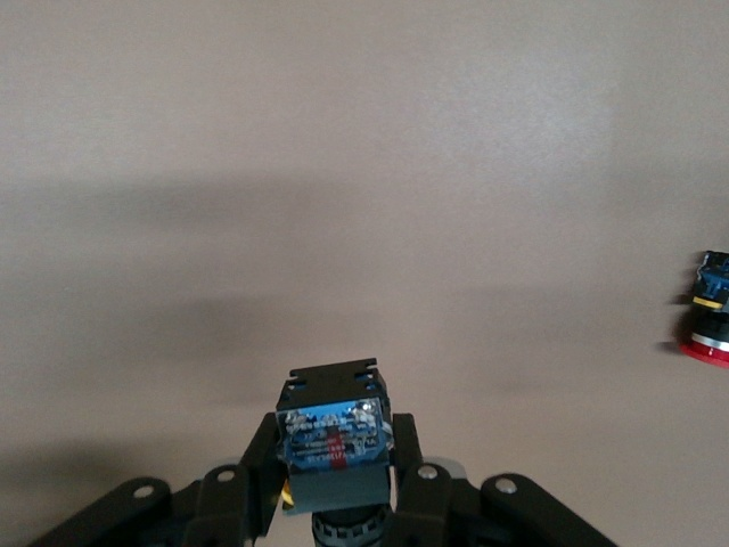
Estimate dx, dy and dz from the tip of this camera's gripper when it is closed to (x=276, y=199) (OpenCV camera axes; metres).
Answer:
(-0.050, -0.110, 0.129)

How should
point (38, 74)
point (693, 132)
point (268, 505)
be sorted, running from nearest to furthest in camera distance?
point (268, 505) < point (38, 74) < point (693, 132)

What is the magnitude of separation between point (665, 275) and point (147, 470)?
16.37 inches

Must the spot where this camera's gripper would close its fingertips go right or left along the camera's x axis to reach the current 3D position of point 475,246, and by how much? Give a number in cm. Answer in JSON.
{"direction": "right", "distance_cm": 8.6}

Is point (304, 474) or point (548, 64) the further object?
point (548, 64)

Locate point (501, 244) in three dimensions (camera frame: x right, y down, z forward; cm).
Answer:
(9.4, -2.1, 30.6)

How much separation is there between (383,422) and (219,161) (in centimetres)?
21.6

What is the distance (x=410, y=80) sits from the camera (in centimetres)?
27.7

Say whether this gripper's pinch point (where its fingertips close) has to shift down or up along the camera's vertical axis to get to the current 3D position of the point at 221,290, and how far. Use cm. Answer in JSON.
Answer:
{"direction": "up", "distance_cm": 4.9}

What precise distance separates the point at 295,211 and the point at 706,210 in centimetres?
28.5

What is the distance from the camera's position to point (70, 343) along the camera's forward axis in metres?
0.312

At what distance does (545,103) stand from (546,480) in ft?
0.953

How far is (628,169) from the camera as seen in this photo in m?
0.295

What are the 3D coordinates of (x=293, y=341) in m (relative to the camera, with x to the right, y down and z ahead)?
(-0.053, 0.048, 0.319)

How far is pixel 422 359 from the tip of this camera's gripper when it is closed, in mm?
171

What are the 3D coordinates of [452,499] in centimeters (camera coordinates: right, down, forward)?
(2.1, 5.6, 11.0)

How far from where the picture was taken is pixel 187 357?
31.9 centimetres

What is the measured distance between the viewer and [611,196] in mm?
300

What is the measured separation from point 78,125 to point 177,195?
0.238 ft

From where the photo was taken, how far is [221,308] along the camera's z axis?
1.018 feet

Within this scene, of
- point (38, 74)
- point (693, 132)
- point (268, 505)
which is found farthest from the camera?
point (693, 132)

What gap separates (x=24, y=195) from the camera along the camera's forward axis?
285 mm

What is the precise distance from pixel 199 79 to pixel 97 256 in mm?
138

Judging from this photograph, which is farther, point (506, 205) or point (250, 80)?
point (506, 205)

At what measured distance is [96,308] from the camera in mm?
306

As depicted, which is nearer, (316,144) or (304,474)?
(304,474)

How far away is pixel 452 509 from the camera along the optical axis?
105mm
